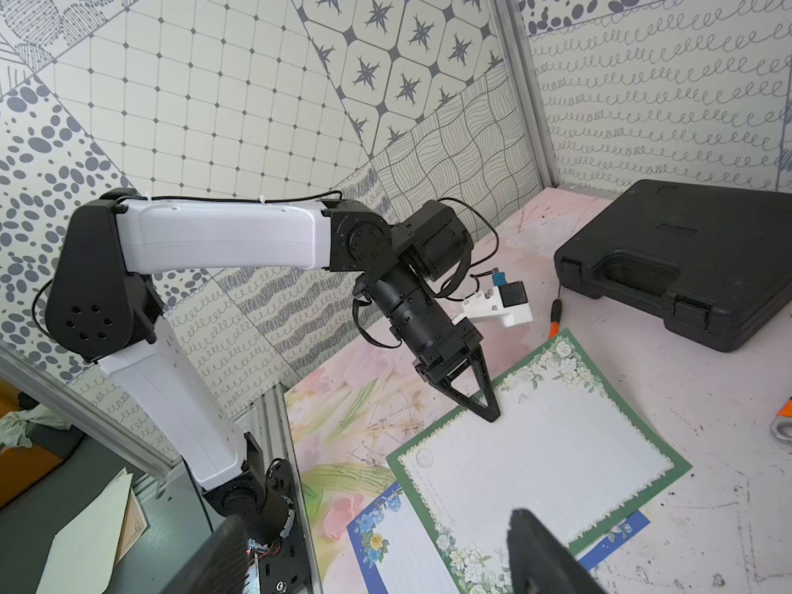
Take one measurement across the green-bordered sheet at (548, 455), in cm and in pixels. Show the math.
Real size: about 26.4 cm
Endpoints: (432, 542), (623, 400)
Size in pixels = sqrt((623 - 432)^2 + (542 - 400)^2) = 238 px
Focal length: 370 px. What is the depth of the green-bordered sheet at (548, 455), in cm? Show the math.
Distance from the camera = focal length * real size / size in pixels = 370 * 26.4 / 238 = 41.0 cm
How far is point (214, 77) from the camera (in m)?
0.56
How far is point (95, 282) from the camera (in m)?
0.29
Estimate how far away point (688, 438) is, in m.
0.37
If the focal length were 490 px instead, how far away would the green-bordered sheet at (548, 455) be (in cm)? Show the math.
Distance from the camera = focal length * real size / size in pixels = 490 * 26.4 / 238 = 54.4 cm
